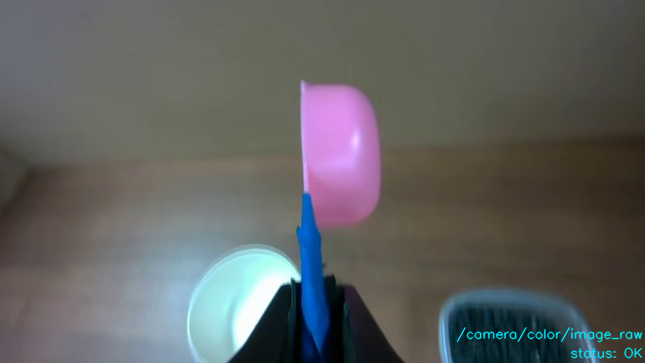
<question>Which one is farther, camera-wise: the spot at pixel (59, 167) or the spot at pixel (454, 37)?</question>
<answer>the spot at pixel (59, 167)</answer>
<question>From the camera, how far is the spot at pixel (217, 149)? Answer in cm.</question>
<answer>approximately 72.8 cm</answer>
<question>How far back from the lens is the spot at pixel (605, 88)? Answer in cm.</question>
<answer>approximately 47.6 cm</answer>
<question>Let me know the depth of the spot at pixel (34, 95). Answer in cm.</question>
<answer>approximately 63.8 cm</answer>
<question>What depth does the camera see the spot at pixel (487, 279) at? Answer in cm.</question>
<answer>approximately 48.5 cm</answer>
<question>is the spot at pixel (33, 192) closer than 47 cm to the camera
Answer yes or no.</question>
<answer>no</answer>
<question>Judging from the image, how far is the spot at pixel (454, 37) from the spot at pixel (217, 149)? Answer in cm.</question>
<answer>approximately 51.7 cm</answer>
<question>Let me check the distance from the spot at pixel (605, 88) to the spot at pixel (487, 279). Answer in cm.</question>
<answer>approximately 33.1 cm</answer>
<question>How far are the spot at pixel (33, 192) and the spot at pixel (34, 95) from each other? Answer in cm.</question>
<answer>approximately 32.5 cm</answer>
